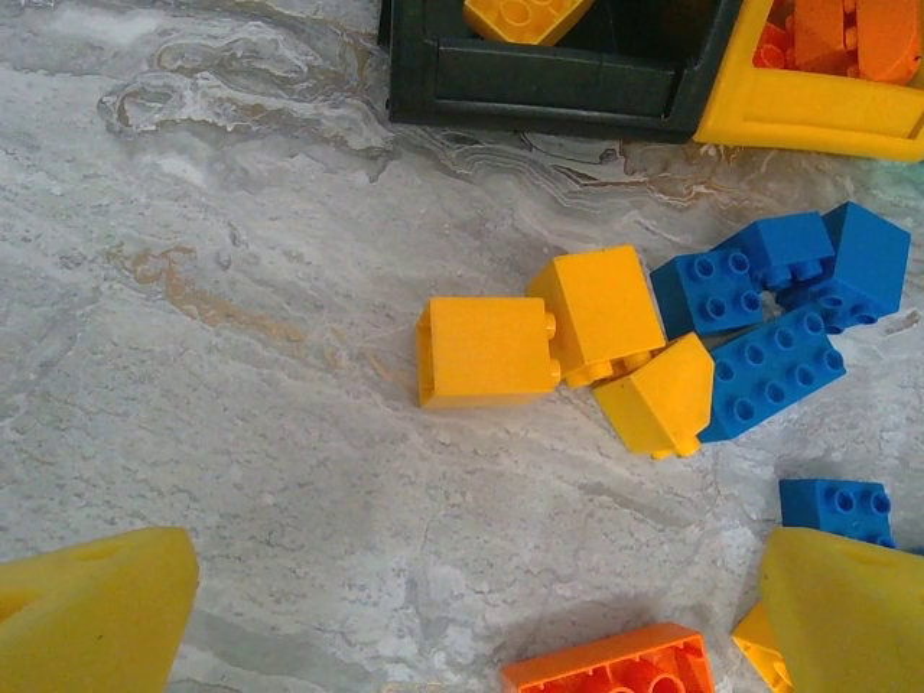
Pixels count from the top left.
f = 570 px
Someone behind the camera has a finger on the yellow brick at [595, 292]. Should I tell them to slide it left or right to reach the adjacent blue brick at [771, 367]?
right
Would the adjacent blue brick at [771, 367] have to move rightward in the image to sit directly above or below the yellow brick at [595, 292]?
no
